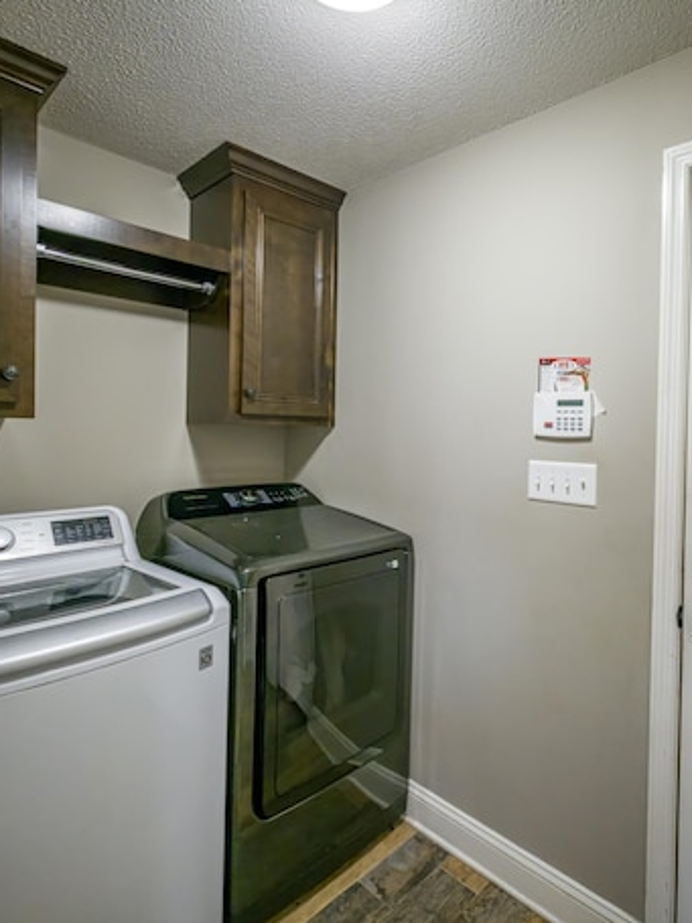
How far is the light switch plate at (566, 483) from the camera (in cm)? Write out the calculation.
Edges: (526, 481), (597, 485)
Physical size ≈ 20.6 cm
Size in the image = sqrt((597 - 526)^2 + (485 - 481)^2) = 71 px
Focal length ≈ 530 px
Depth = focal length * physical size / size in the image = 530 * 20.6 / 71 = 153.8 cm
